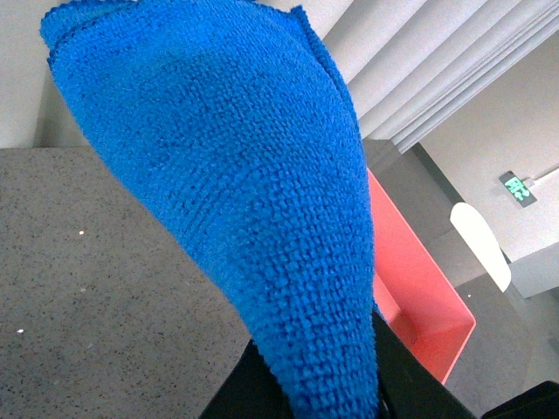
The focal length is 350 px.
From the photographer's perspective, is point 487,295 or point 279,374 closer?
point 279,374

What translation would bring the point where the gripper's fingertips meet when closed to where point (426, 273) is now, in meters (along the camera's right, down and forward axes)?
(0.228, 0.074, 0.458)

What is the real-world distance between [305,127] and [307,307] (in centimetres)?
4.9

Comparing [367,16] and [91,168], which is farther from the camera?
[367,16]

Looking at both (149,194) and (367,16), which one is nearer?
(149,194)

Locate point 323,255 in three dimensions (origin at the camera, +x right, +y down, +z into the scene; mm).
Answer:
(9, 8, 70)

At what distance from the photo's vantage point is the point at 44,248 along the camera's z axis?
347mm

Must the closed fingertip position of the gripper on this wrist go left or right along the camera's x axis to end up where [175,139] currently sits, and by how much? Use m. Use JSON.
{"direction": "left", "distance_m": 0.036}

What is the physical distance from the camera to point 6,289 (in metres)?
0.309

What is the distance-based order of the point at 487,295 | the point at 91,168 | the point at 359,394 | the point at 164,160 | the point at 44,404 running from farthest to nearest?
the point at 487,295
the point at 91,168
the point at 44,404
the point at 164,160
the point at 359,394

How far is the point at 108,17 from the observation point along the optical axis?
11.2 cm

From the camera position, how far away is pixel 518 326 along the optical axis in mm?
901

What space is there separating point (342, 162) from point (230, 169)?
30mm

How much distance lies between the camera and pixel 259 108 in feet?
0.302

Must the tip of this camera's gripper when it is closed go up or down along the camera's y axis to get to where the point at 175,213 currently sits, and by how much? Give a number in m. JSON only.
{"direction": "up", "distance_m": 0.022}

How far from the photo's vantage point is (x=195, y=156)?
0.086 metres

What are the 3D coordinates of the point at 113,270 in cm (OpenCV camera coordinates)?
(-17.7, 6.0, 37.2)

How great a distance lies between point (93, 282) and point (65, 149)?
182 mm

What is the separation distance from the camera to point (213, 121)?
9.0 cm

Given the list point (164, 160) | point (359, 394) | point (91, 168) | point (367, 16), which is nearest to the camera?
point (359, 394)

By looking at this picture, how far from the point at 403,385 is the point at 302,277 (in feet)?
0.085

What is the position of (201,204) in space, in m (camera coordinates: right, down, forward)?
(-0.018, -0.002, 0.081)

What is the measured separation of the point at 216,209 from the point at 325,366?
4.0 cm

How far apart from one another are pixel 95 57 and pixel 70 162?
367mm

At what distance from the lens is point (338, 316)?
0.066 metres

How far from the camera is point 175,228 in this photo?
3.35 inches

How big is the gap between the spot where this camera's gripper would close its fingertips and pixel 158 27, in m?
0.096
